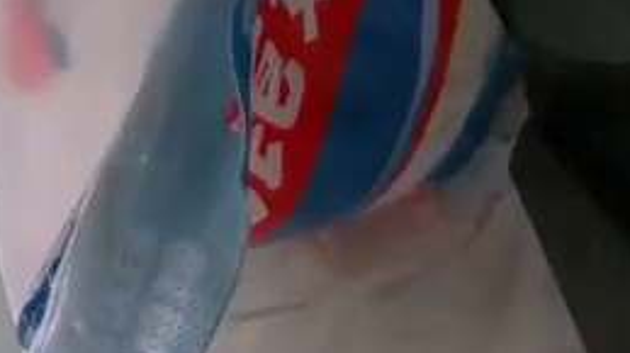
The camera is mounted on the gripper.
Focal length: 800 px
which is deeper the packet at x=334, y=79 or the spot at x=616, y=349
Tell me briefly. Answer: The packet at x=334, y=79, I'd say.
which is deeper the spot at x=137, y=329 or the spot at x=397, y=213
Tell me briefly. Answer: The spot at x=397, y=213, I'd say.
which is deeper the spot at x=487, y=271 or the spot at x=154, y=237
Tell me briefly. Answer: The spot at x=487, y=271, I'd say.
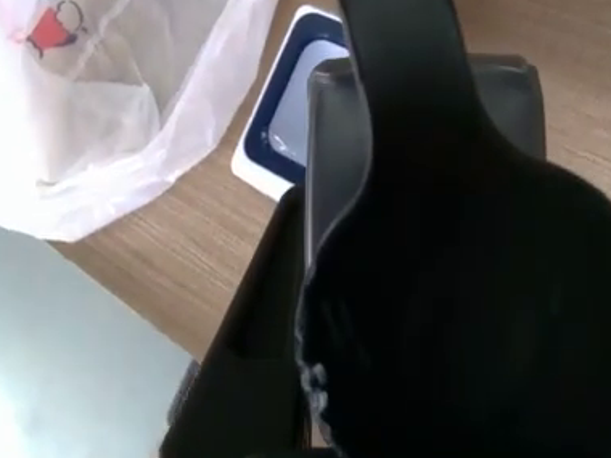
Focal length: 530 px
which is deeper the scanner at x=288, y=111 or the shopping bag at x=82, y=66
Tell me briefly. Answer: The shopping bag, I'd say.
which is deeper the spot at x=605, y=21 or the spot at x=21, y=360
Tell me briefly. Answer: The spot at x=21, y=360, I'd say.
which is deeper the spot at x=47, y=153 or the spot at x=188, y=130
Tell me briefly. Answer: The spot at x=47, y=153, I'd say.
